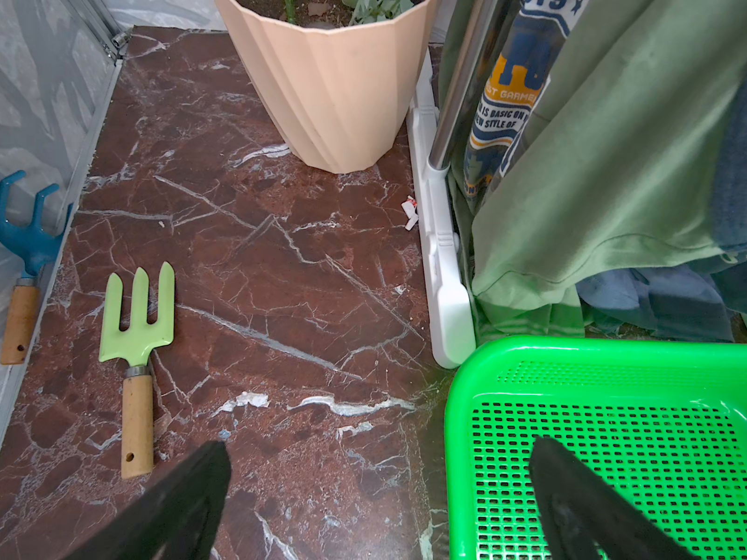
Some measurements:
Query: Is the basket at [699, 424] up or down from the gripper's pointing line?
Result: down
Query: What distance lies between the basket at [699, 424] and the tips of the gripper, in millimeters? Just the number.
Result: 416
